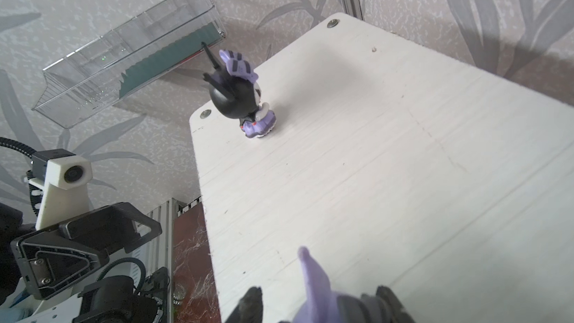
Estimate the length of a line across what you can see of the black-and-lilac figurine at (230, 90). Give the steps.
True size ~ 3.3 cm
Opposite edges: (211, 99), (257, 79)
Size in pixels = sqrt((257 - 211)**2 + (99 - 79)**2) = 50 px
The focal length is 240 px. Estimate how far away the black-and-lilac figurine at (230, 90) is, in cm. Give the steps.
Depth = focal length * true size / size in pixels = 240 * 3.3 / 50 = 15.8 cm
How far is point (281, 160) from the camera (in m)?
0.17
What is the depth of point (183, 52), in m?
0.46
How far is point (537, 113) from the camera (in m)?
0.12
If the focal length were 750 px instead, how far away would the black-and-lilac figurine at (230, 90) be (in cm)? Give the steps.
Depth = focal length * true size / size in pixels = 750 * 3.3 / 50 = 49.5 cm
